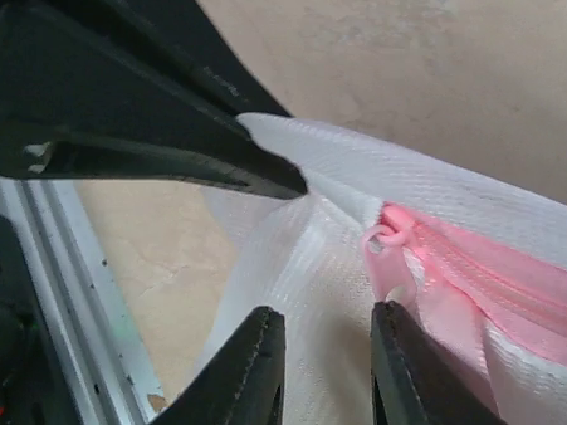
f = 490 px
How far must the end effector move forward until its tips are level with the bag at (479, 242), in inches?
0.3 in
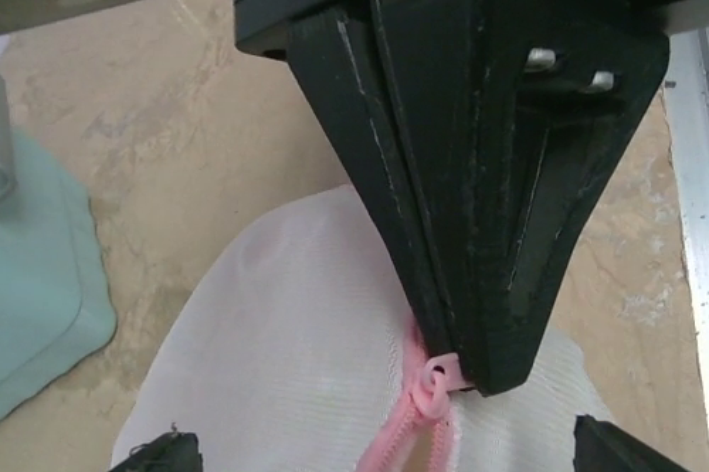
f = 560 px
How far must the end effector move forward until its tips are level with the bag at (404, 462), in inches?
0.4 in
